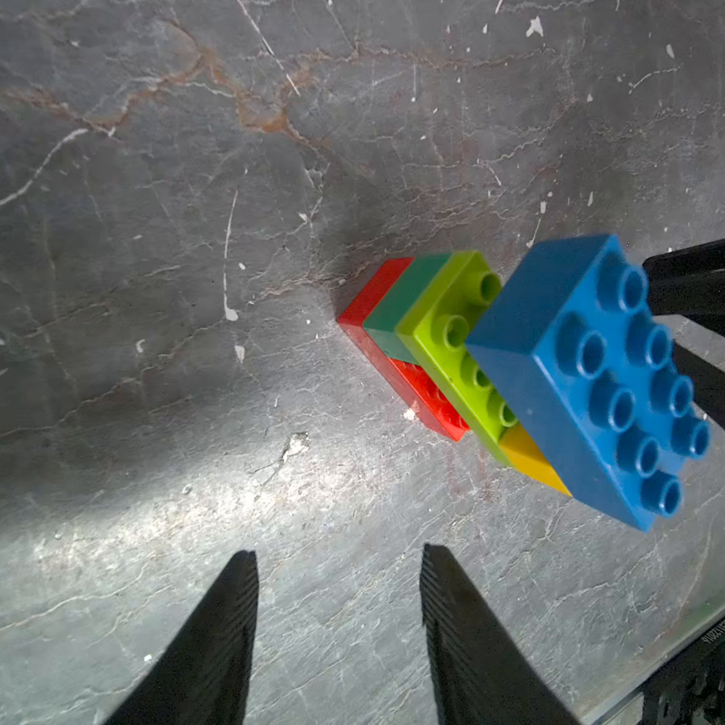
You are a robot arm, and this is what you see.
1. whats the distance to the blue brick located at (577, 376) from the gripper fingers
roughly 0.067 meters
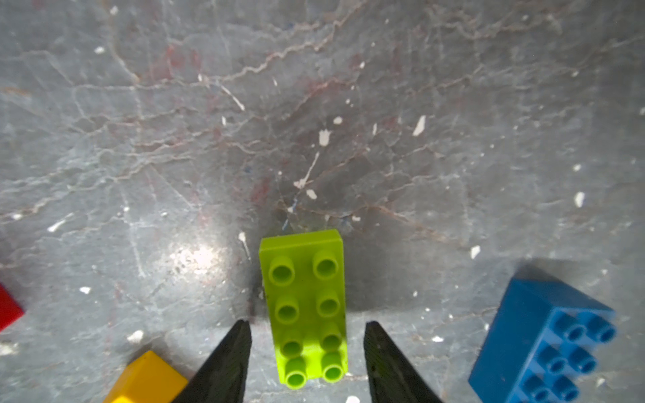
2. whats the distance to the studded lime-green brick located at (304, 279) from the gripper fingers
roughly 0.028 meters
